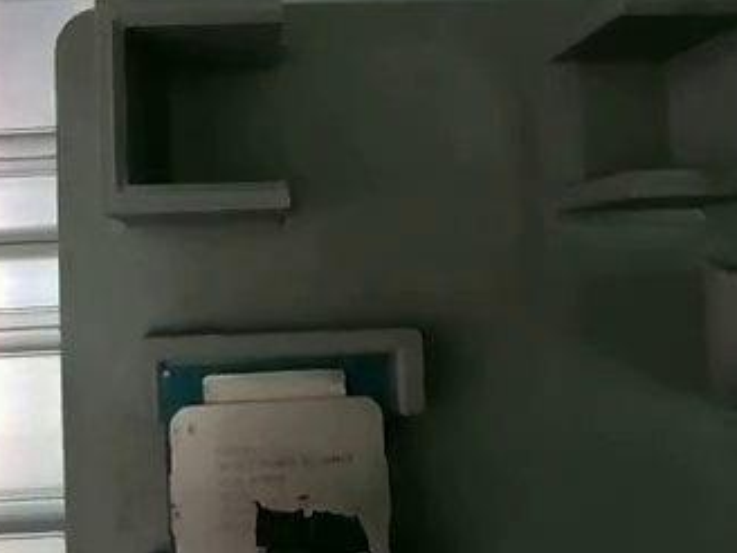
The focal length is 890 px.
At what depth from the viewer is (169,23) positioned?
15.1cm

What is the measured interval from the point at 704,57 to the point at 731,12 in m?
0.021

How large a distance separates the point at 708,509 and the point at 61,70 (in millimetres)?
170

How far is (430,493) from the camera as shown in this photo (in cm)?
19.8

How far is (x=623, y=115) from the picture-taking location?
0.660 ft

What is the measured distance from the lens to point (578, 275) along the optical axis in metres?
0.201

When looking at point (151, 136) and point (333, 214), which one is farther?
point (333, 214)

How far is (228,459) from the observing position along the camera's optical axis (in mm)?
177

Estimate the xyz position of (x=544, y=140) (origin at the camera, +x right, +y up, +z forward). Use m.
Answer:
(0.038, 0.030, 0.199)

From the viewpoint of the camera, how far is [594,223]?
0.201m

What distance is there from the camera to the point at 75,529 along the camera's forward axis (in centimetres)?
18.6

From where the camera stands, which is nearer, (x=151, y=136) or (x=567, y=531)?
(x=151, y=136)

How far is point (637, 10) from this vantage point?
16.4 cm

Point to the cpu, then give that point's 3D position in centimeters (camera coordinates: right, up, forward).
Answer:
(257,455), at (-2.2, -3.5, 17.8)

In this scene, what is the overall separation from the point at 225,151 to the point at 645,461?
0.372ft

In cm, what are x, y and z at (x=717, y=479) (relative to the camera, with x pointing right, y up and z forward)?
(7.5, -4.4, 20.8)

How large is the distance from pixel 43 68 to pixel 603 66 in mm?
123
